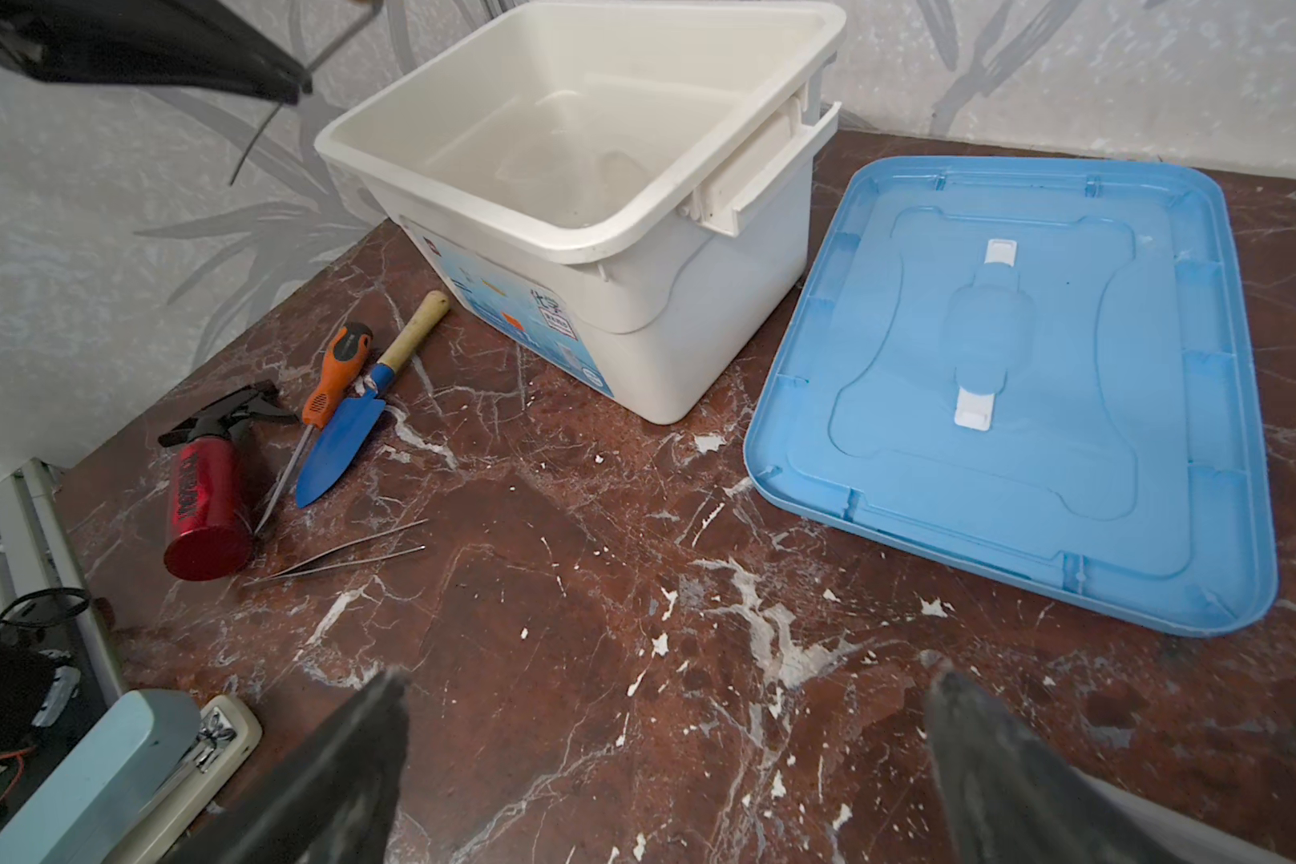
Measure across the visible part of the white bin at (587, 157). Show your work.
True size ≈ 34.0 cm
Edges: (490, 23), (797, 277)
Size in the image = √((797 - 490)² + (277 - 23)²) = 398 px
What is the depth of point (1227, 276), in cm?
33.4
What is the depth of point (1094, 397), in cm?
31.4
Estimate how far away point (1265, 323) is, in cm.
32.5
